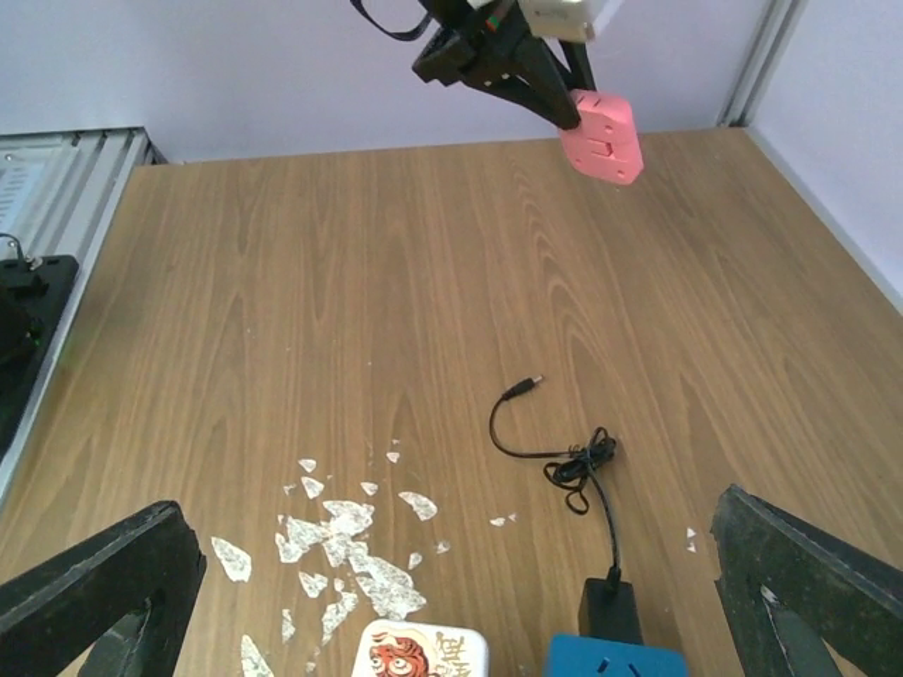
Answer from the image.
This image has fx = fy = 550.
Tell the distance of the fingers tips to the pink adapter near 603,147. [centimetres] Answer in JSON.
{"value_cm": 33.6}
